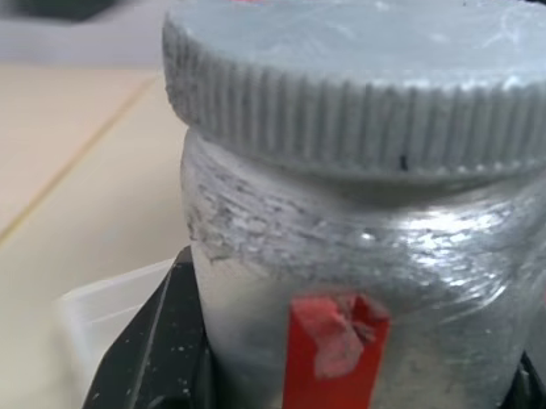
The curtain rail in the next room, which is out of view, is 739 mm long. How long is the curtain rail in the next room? 739 mm
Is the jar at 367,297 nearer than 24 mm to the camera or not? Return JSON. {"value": false}
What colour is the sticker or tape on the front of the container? Red
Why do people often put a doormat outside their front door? So that people can wipe dirt and water off their shoes before coming in.
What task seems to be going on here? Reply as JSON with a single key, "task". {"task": "gripping or picking up a metallic container with a lid"}
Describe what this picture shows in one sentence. A scuffed silvery container with a ridged lid and a torn red label or piece of tape fills much of a close-up view, with black gripper-like parts beside it and a pale surface behind.
